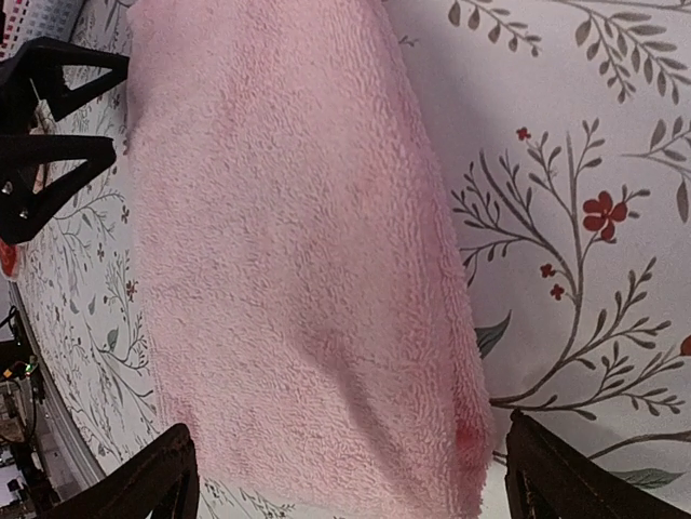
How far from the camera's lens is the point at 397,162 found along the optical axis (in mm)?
108

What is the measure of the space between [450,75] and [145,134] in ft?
0.54

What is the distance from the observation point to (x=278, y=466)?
142mm

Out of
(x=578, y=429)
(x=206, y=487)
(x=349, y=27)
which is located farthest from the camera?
(x=206, y=487)

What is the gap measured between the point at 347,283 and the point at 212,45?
133mm

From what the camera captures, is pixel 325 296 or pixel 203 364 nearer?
pixel 325 296

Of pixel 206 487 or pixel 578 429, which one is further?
pixel 206 487

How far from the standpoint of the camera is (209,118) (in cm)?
15.1

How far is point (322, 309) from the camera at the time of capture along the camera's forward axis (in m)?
0.12

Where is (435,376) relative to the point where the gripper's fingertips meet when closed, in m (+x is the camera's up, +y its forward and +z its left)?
(0.016, 0.012, -0.025)

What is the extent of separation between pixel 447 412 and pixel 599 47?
0.12 meters

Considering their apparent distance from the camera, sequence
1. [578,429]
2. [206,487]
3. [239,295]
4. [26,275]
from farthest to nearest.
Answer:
[26,275]
[206,487]
[239,295]
[578,429]

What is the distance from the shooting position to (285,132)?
13.0 centimetres

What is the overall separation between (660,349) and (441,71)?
0.11 meters

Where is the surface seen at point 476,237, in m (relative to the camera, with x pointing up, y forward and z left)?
(0.006, 0.104, -0.038)

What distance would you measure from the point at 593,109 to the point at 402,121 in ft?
0.19

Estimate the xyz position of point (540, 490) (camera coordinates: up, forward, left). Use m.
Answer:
(-0.061, 0.074, -0.051)

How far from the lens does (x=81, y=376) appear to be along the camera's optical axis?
294mm

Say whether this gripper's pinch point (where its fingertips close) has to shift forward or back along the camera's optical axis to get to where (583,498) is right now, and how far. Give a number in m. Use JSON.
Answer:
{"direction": "back", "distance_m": 0.039}

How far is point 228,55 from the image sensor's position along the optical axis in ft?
0.47

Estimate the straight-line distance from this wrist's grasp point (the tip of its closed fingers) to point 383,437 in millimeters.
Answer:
25

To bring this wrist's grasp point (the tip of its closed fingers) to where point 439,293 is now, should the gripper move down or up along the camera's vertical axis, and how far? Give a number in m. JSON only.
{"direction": "up", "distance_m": 0.042}

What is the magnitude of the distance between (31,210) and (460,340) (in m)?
0.21

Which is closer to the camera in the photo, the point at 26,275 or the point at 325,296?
the point at 325,296

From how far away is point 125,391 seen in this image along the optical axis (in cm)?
23.3

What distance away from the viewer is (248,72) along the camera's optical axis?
13.8cm

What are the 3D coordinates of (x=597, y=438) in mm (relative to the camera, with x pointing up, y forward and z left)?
(-55, 85, -76)
